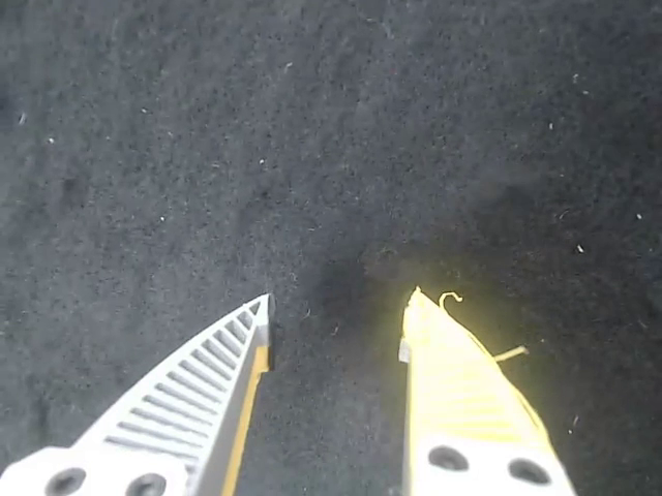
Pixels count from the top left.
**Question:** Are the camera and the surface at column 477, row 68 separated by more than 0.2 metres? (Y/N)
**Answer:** N.

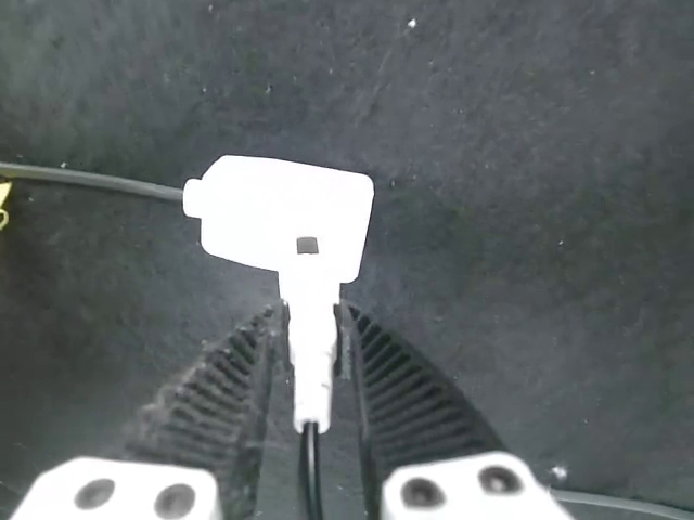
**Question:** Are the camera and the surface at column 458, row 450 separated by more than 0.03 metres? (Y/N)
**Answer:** Y.

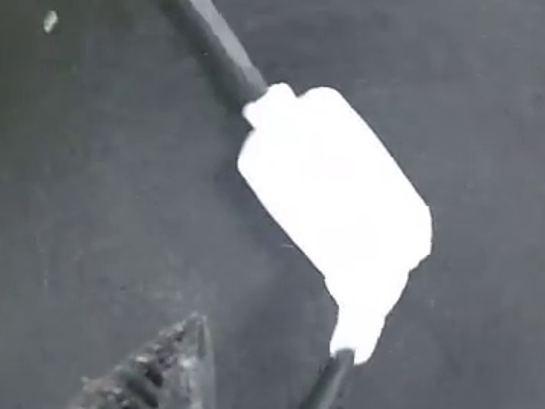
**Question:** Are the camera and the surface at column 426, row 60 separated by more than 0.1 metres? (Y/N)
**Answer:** Y.

